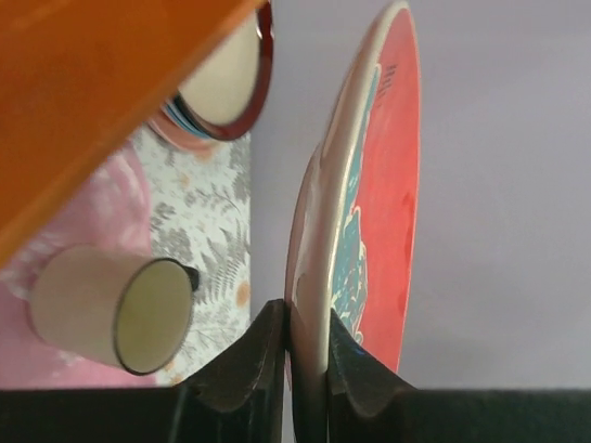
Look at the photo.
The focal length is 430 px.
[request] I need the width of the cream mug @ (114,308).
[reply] 79 mm
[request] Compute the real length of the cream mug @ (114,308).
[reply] 114 mm
